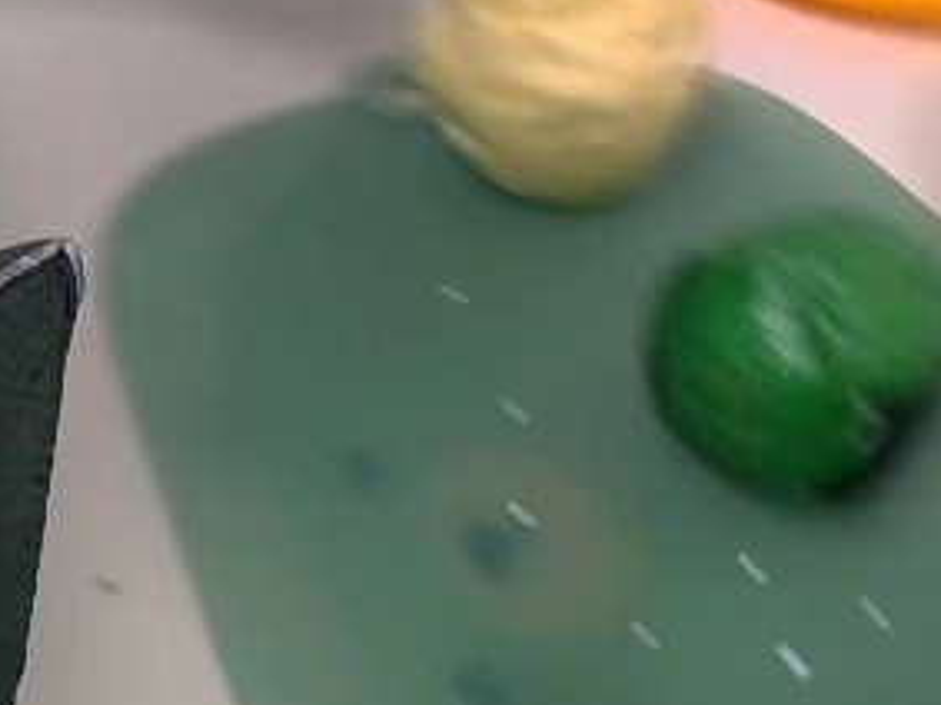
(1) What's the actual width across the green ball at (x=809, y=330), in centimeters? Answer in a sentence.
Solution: The green ball at (x=809, y=330) measures 4.8 centimeters across.
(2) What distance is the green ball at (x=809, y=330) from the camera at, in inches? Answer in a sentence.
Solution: Measured from the camera, the green ball at (x=809, y=330) is 9.3 inches away.
